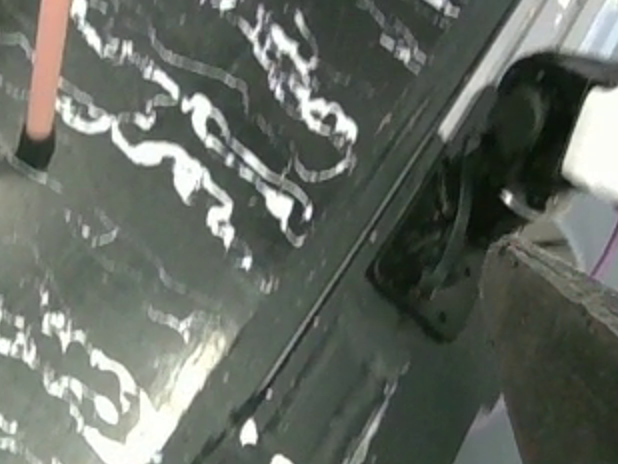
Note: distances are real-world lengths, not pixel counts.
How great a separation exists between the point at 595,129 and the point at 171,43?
25.8 centimetres

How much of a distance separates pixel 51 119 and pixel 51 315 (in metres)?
0.10

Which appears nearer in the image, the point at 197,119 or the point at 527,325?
the point at 527,325

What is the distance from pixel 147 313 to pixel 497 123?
0.754ft

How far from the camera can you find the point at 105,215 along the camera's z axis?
48.3 centimetres

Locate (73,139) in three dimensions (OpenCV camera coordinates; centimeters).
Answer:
(-13.7, -5.4, 48.8)

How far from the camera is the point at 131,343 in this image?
18.41 inches

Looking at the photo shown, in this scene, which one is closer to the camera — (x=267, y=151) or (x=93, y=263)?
(x=93, y=263)

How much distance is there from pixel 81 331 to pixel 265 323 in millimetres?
109

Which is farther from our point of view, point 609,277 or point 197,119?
point 609,277

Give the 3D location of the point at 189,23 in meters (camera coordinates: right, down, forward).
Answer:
(-0.079, -0.136, 0.551)

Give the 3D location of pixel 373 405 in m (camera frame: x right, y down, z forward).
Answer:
(0.036, 0.101, 0.527)

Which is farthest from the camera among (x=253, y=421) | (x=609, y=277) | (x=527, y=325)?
(x=609, y=277)

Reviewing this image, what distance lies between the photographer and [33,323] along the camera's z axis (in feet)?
1.46

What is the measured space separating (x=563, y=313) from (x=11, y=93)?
42.3 centimetres

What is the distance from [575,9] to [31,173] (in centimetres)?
49.0

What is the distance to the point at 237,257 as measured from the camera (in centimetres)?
51.4

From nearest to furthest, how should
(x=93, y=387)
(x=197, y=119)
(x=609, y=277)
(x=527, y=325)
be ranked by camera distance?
(x=527, y=325) < (x=93, y=387) < (x=197, y=119) < (x=609, y=277)

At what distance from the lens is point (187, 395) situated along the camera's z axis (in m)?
0.47

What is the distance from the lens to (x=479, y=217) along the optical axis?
0.56m

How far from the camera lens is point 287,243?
0.53 meters

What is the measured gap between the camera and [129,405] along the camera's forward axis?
45.7 cm

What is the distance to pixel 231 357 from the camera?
494 millimetres
